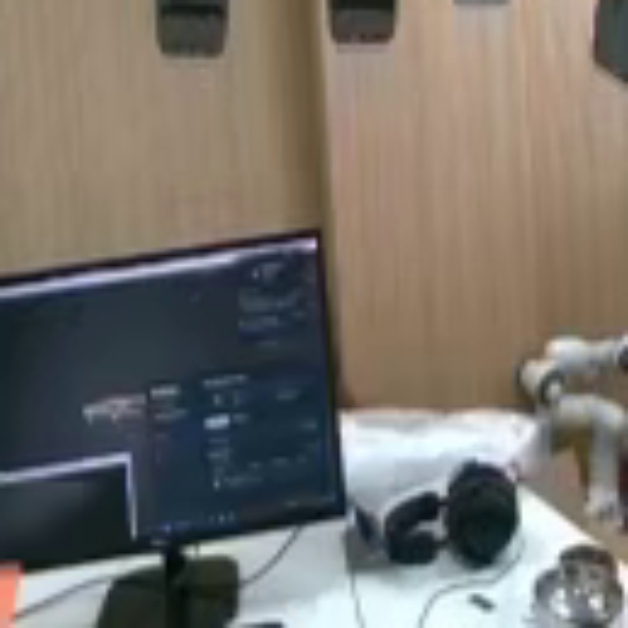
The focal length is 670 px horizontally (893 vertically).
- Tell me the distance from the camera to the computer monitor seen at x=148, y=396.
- It's roughly 38.8 in from the lens.
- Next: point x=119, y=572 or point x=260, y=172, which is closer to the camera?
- Closer: point x=119, y=572
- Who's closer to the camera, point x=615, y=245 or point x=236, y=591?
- Point x=236, y=591.
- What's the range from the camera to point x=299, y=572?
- Approximately 41.7 in.
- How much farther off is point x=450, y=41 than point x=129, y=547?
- 67.0 in more distance.
